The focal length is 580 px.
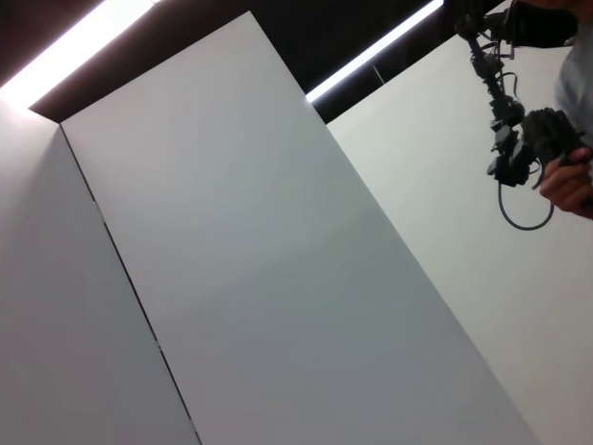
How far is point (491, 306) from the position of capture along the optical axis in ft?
8.203

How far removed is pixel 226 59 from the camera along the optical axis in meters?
1.064

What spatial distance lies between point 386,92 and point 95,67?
5.742 feet

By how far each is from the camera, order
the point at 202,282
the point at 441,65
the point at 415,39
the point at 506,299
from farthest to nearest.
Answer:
the point at 415,39, the point at 441,65, the point at 506,299, the point at 202,282

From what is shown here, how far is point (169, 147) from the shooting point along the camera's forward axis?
1031mm

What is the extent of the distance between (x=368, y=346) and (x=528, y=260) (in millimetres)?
1849

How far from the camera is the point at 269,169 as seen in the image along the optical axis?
97.5 centimetres

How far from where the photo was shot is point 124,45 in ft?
11.616

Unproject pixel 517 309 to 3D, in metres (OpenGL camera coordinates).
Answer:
(0.907, -0.356, -2.428)

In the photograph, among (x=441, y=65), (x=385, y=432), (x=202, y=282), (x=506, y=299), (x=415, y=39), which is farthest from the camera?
(x=415, y=39)

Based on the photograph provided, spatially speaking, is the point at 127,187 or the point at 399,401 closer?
the point at 399,401

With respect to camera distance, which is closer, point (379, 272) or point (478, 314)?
point (379, 272)

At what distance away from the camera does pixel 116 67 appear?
362.9 cm

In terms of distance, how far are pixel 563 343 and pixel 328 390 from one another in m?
1.727

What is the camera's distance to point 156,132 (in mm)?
1047

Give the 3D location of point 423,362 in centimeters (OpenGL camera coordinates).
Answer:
(18.0, -20.0, -83.5)

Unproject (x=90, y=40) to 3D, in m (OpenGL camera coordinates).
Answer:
(-1.050, 0.929, -3.014)

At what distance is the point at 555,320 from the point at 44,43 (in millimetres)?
2657

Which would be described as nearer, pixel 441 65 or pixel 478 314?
pixel 478 314

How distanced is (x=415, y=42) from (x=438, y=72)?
1628 mm

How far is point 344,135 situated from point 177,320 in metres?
2.455

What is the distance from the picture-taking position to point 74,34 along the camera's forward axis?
9.643ft

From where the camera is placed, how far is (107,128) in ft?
3.518
